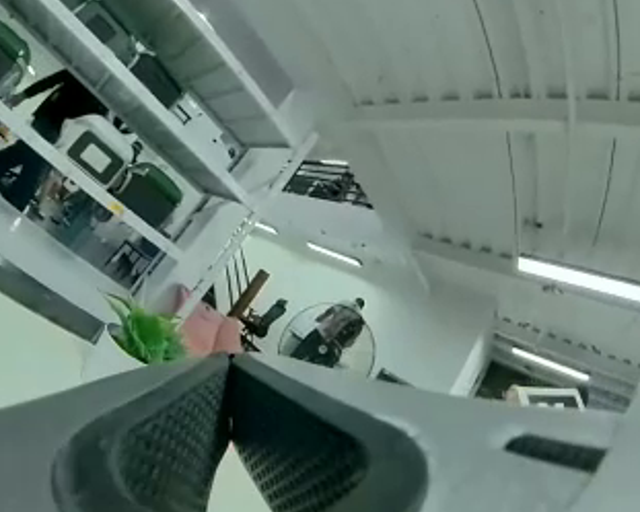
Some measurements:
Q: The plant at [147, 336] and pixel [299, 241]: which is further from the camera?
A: pixel [299, 241]
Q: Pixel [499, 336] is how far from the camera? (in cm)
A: 516.7 cm
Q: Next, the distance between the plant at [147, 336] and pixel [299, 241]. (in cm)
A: 586.4 cm
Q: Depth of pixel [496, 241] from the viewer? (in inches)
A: 126.7 in
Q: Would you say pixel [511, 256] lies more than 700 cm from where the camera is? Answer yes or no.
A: no
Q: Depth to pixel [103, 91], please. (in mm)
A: 1138 mm
